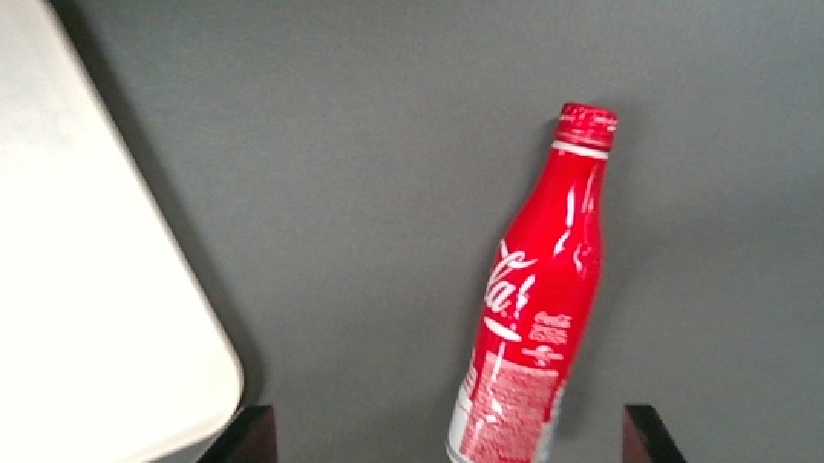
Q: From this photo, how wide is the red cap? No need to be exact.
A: 2cm.
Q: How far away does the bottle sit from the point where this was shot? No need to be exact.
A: 27cm.
